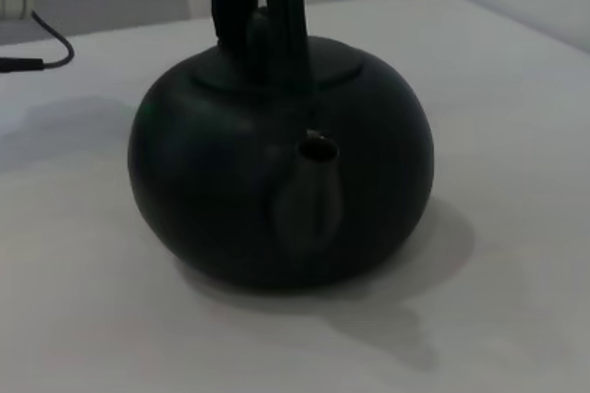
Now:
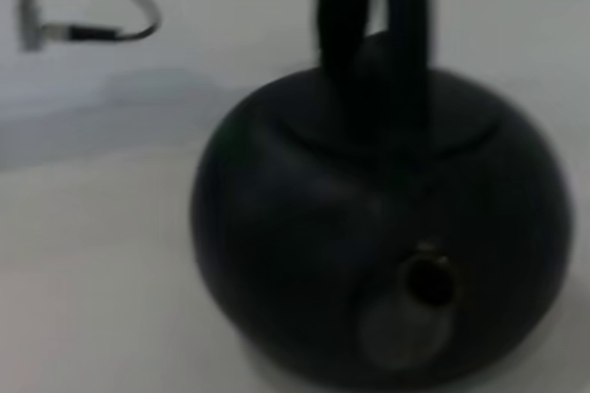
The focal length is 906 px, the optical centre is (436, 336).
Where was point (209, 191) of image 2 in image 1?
[141, 141]
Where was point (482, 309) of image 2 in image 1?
[367, 202]
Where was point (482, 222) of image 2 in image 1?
[357, 133]
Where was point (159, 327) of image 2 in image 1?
[110, 270]
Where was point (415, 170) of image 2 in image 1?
[300, 96]
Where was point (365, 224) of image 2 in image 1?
[267, 140]
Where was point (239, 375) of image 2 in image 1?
[181, 293]
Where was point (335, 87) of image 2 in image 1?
[232, 52]
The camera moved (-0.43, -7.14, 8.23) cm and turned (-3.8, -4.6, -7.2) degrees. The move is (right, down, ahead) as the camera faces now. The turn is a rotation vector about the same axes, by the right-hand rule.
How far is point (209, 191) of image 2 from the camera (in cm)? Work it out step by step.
Same point in image 1: (141, 141)
Lens distortion: small
Corrected for the turn = (141, 141) rotated by (3.8, 4.6, 7.2) degrees = (245, 51)
Parallax in y = 51 - 191 = -140 px
Pixels from centre = 51 - 336 = -285 px
Depth = (focal length * move down - pixels from centre * move ahead) / parallax = (906 * (-7.14) - (-285) * 8.23) / (-140) = (-6468.84 - (-2345.55)) / (-140) = -4123.29 / (-140) = 29.5 cm
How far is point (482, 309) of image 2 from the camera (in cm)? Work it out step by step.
Same point in image 1: (367, 202)
Lens distortion: small
Corrected for the turn = (367, 202) rotated by (3.8, 4.6, 7.2) degrees = (461, 137)
Parallax in y = 137 - 309 = -172 px
Pixels from centre = 137 - 336 = -199 px
Depth = (focal length * move down - pixels from centre * move ahead) / parallax = (906 * (-7.14) - (-199) * 8.23) / (-172) = (-6468.84 - (-1637.77)) / (-172) = -4831.07 / (-172) = 28.1 cm
